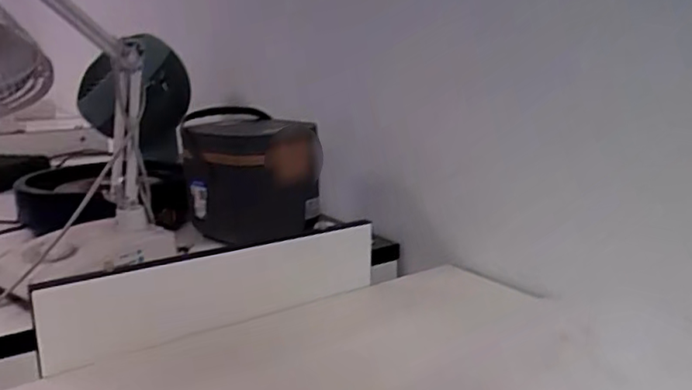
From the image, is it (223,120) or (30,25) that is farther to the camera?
(223,120)

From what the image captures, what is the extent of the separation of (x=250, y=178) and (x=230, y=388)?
15.81 inches

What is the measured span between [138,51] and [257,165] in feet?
0.747

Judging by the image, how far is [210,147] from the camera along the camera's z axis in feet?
2.947

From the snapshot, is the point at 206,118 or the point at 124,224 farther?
the point at 206,118

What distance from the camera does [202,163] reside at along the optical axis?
35.32 inches

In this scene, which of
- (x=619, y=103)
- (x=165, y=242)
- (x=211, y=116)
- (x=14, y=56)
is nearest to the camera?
(x=14, y=56)

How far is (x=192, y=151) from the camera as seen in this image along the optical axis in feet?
2.942

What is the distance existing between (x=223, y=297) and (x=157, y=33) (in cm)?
83.1

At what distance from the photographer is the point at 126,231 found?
80.6 centimetres

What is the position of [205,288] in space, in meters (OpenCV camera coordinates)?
(-0.178, 0.118, 0.752)

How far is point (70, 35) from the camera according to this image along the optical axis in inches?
30.96

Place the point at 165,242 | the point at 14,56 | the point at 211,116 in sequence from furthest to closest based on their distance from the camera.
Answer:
the point at 211,116 > the point at 165,242 > the point at 14,56

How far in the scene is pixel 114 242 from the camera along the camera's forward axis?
765mm

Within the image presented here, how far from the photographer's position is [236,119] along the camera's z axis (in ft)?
3.316

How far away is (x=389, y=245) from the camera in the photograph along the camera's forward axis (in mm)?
959

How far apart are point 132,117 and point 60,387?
37.0cm

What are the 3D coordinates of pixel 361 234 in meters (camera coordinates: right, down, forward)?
(0.020, 0.051, 0.767)

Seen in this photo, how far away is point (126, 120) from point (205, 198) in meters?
0.178

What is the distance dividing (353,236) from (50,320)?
0.395m

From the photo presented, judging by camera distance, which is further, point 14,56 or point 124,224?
point 124,224

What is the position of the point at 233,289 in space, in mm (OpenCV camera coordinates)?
(-144, 121, 766)

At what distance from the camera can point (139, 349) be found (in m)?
0.643
